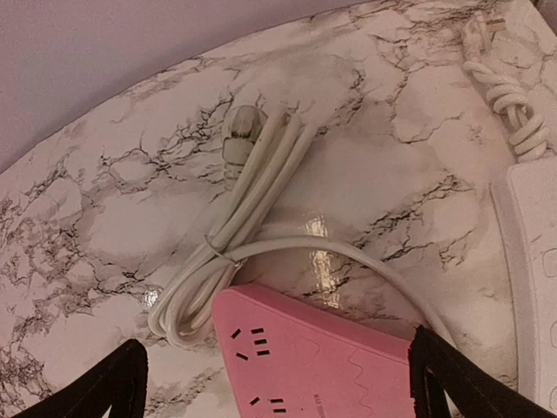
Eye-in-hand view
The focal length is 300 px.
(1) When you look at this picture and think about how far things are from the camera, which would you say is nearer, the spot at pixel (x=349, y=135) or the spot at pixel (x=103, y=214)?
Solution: the spot at pixel (x=349, y=135)
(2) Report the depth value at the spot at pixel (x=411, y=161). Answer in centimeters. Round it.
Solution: 18 centimetres
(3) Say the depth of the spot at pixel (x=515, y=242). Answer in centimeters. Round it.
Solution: 13 centimetres
